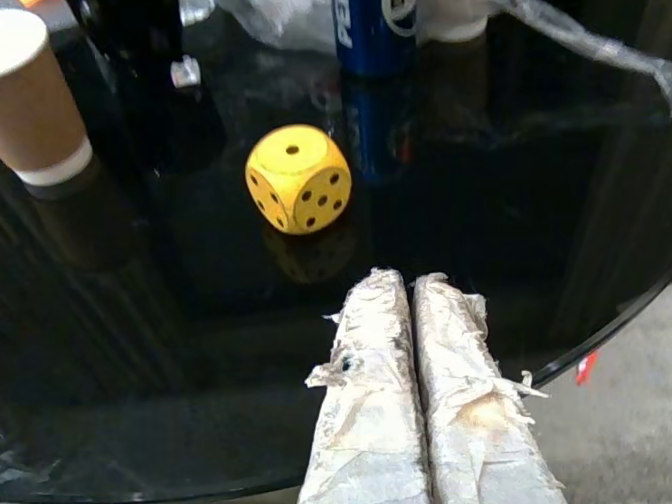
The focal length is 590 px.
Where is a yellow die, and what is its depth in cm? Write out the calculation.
Pixel: (297, 166)
Edge pixels: (274, 130), (323, 227)
Apparent size = sqrt((323 - 274)**2 + (227 - 130)**2) = 109 px
Actual size ~ 6.5 cm
Depth = focal length * actual size / apparent size = 590 * 6.5 / 109 = 35.2 cm
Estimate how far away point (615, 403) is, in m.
0.730
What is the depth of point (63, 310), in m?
0.362
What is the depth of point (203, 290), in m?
0.362
